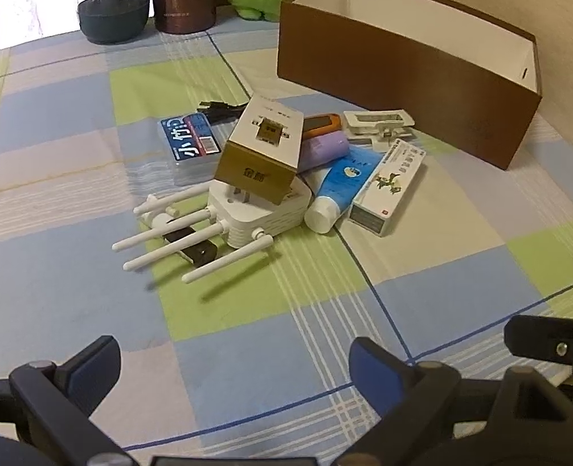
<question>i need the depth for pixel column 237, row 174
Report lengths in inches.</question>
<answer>13 inches</answer>
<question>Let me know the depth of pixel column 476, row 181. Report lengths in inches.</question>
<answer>19 inches</answer>
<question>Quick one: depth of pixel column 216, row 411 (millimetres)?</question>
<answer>280 millimetres</answer>
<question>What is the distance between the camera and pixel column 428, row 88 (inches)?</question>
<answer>19 inches</answer>
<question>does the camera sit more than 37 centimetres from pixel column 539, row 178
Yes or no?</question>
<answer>Yes</answer>
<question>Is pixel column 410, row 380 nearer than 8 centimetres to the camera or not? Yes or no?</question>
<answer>No</answer>
